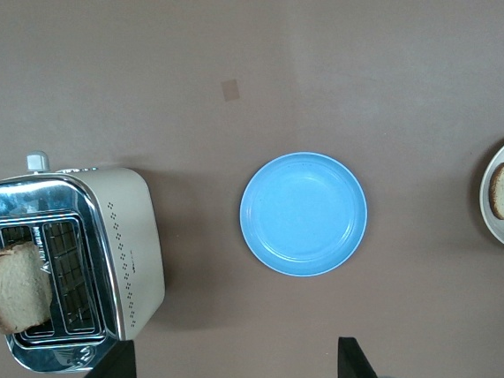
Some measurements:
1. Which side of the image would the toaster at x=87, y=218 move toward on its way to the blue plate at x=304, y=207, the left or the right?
right
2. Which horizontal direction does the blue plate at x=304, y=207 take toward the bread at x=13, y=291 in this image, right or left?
left
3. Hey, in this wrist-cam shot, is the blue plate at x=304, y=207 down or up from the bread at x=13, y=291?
up
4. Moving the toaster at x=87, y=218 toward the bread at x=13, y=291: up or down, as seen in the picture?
down
